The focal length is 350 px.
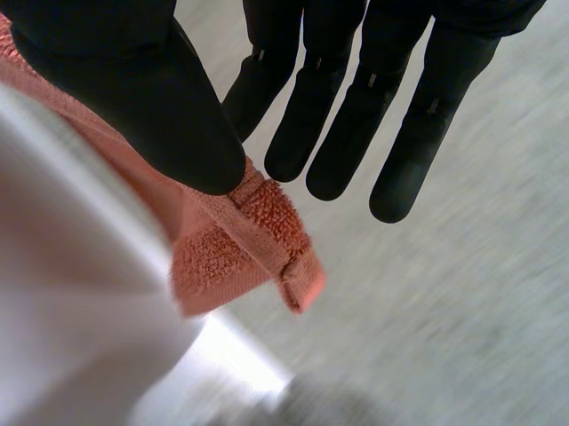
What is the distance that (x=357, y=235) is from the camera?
53.5 centimetres

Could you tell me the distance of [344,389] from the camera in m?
0.535

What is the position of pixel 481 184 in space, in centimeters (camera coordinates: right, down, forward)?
(30.0, -3.9, 52.2)

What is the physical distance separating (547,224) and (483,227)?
91mm

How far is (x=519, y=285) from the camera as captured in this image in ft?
1.694

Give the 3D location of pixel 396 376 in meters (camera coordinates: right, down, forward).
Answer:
(0.176, 0.255, 0.530)

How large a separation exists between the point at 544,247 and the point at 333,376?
36.9 centimetres

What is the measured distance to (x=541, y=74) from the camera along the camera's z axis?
20.18 inches

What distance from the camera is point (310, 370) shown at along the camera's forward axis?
21.19 inches

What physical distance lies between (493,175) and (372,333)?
30.1 centimetres

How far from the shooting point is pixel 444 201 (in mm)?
527

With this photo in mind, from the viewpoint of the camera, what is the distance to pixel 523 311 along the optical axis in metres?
0.516

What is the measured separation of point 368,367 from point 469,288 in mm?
195

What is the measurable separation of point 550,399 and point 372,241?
0.345 meters

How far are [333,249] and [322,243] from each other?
0.020 metres

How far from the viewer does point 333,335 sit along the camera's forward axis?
53.6cm

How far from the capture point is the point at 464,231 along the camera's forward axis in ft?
1.722

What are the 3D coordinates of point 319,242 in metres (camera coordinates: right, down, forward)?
(0.059, 0.050, 0.538)
